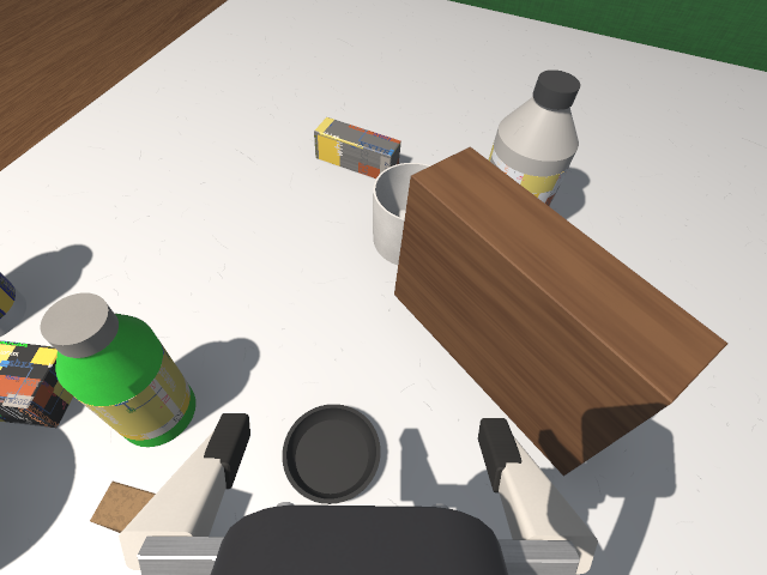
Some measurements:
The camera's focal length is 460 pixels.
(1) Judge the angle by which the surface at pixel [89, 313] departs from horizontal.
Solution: 0°
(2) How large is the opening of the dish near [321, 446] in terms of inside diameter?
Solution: 5.8 centimeters
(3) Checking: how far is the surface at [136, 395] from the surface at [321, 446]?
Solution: 12.1 centimeters
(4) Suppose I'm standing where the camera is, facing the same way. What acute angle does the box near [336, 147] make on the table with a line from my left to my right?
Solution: 24°
